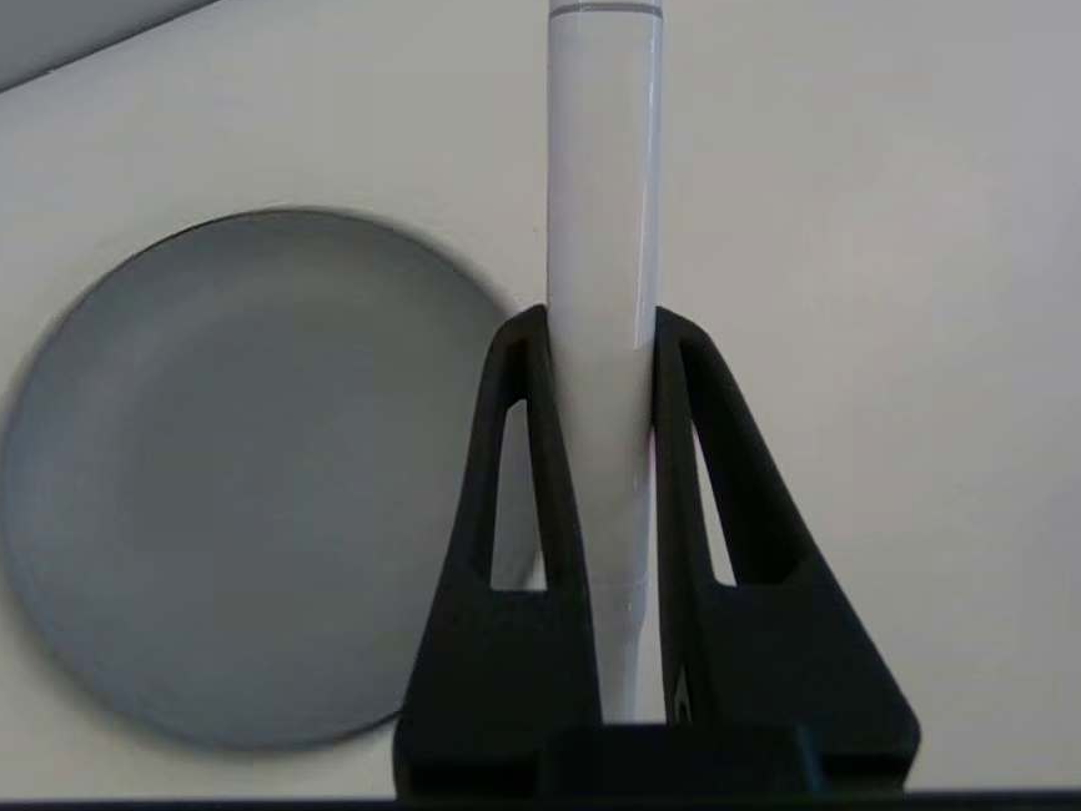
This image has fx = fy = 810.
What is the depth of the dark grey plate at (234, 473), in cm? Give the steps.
Real size ≈ 21.9 cm
Edges: (159, 728), (300, 211)
Size in pixels = √((300 - 159)² + (728 - 211)²) = 536 px
Distance = focal length · real size / size in pixels = 810 · 21.9 / 536 = 33.1 cm
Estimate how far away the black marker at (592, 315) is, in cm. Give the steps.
Real size ≈ 1.5 cm
Edges: (548, 315), (655, 317)
Size in pixels = √((655 - 548)² + (317 - 315)²) = 107 px
Distance = focal length · real size / size in pixels = 810 · 1.5 / 107 = 11.4 cm
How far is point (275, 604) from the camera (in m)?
0.322
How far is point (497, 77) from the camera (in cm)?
43.0
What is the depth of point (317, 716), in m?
0.303
